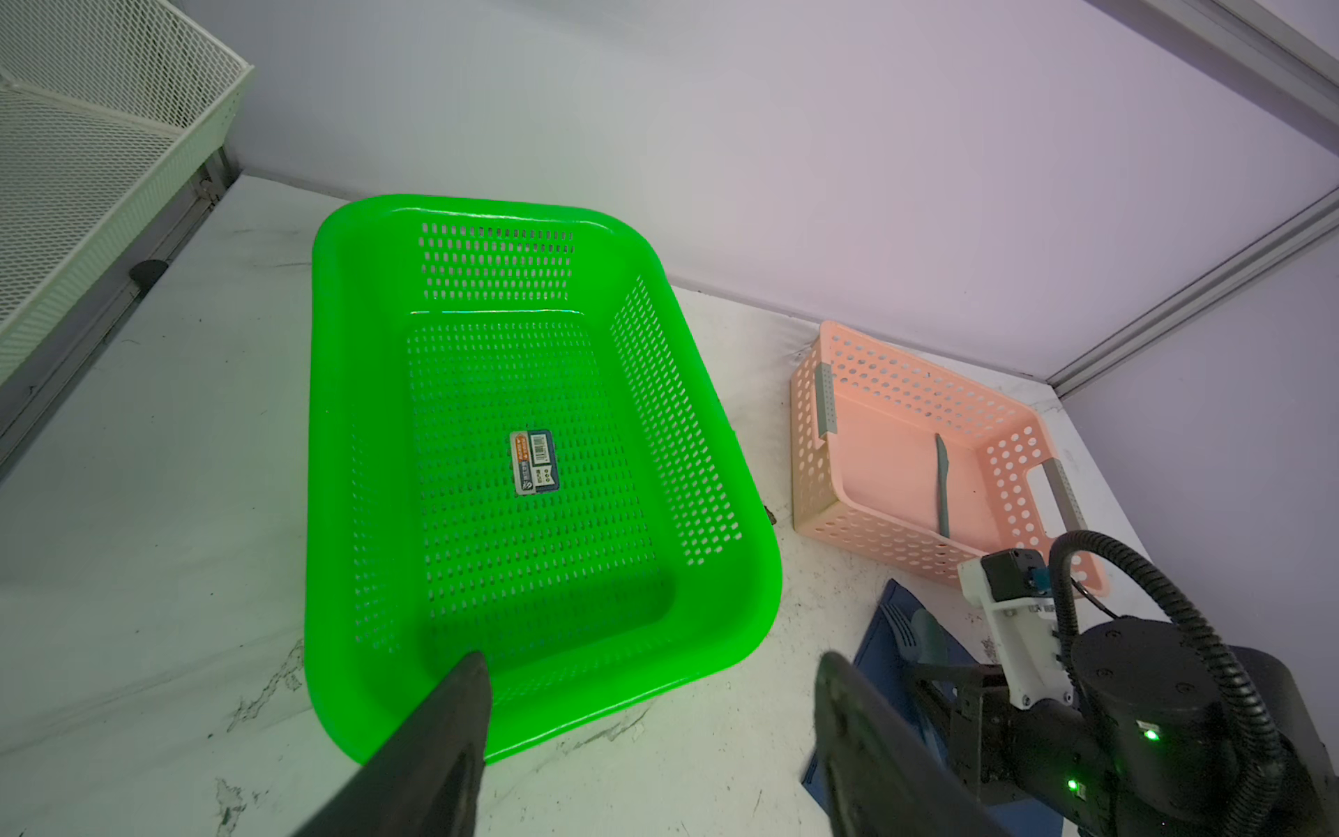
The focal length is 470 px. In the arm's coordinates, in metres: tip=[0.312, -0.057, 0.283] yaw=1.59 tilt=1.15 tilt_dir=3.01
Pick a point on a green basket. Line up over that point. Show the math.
Green basket: pixel (499, 318)
Where the gripper would land: (516, 766)
Gap right in the picture ≈ -0.075 m
Gap up in the picture ≈ 0.330 m
Picture right, in the arm's axes = (cos(yaw), sin(yaw)) = (cos(1.59), sin(1.59)) = (-0.019, 1.000)
Picture up, in the arm's axes = (-sin(yaw), cos(yaw)) = (-1.000, -0.019)
Move = gap right × picture right + gap up × picture up = -0.075 × (-0.019, 1.000) + 0.330 × (-1.000, -0.019) = (-0.329, -0.081) m
Target = tip + move = (0.312, -0.057) + (-0.329, -0.081) = (-0.017, -0.138) m
Distance to move = √((-0.329)² + (-0.081)²) = 0.339 m
Lined up already (within 0.02 m)? 0.339 ≥ 0.02, so no
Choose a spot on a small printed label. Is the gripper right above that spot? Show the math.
Small printed label: pixel (532, 443)
Where the gripper would land: (516, 766)
Gap right in the picture ≈ -0.024 m, ignoring height (the point only appears right of the landing spot because of the viewpoint)
Gap up in the picture ≈ 0.210 m
Picture right, in the arm's axes = (cos(yaw), sin(yaw)) = (cos(1.59), sin(1.59)) = (-0.019, 1.000)
Picture up, in the arm's axes = (-sin(yaw), cos(yaw)) = (-1.000, -0.019)
Move = gap right × picture right + gap up × picture up = -0.024 × (-0.019, 1.000) + 0.210 × (-1.000, -0.019) = (-0.210, -0.028) m
Target = tip + move = (0.312, -0.057) + (-0.210, -0.028) = (0.102, -0.085) m
Distance to move = √((-0.210)² + (-0.028)²) = 0.212 m
Lined up (within 0.02 m)? 0.212 ≥ 0.02, so no
